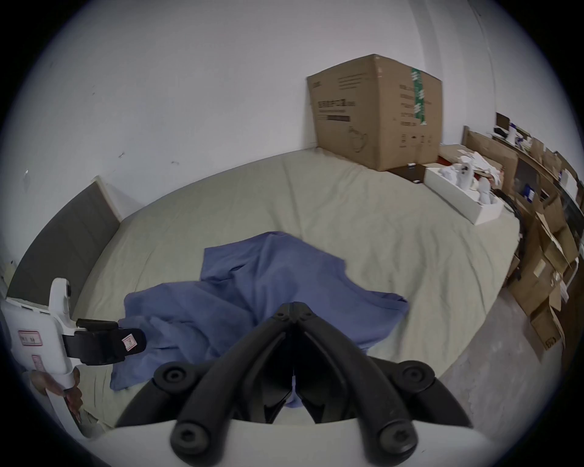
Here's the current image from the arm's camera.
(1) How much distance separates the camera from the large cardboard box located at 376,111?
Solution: 50.9 centimetres
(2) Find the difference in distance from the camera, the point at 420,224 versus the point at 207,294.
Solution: 8.7 centimetres
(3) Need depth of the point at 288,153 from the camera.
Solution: 102.1 centimetres
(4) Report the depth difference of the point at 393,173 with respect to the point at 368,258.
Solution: 29.8 centimetres
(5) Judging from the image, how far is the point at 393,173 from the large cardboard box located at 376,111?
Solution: 26.4 centimetres
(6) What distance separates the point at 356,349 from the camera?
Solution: 5.9 centimetres
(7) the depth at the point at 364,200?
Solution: 48.0 centimetres
